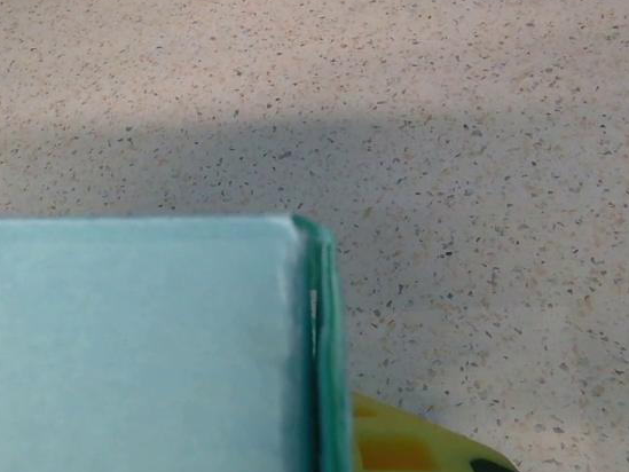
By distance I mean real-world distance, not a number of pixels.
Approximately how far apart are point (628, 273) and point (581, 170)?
53 millimetres

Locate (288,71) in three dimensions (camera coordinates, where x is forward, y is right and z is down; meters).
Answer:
(0.277, -0.016, -0.101)

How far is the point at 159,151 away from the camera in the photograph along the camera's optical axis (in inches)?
10.60

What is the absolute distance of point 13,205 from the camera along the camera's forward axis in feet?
0.898

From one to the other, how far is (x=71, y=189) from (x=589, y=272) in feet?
0.923

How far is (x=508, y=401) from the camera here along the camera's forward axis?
0.586ft

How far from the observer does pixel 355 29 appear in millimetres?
282

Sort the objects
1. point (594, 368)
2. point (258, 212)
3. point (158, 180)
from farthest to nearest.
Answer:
point (158, 180) > point (258, 212) > point (594, 368)

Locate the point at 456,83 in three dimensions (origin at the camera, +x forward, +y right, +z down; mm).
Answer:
(250, 78, -84)

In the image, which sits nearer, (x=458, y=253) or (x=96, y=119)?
(x=458, y=253)

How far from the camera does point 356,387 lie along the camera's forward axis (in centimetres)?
19.1

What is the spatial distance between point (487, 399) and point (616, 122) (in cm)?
15.1

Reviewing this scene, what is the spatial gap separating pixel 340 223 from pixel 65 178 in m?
0.177

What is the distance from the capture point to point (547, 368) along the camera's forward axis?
181mm

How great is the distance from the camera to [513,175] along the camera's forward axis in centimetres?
22.0

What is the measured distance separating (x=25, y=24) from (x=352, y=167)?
0.306 m

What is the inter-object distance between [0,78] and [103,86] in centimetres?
9.6

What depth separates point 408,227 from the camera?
8.61 inches

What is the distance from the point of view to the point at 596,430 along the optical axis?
16.9cm

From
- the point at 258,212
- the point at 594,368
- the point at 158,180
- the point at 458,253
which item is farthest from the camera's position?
the point at 158,180

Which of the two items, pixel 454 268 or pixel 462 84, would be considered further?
pixel 462 84

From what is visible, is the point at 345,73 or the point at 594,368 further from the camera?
the point at 345,73

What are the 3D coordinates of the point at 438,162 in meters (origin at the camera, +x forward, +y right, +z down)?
(0.231, 0.063, -0.038)
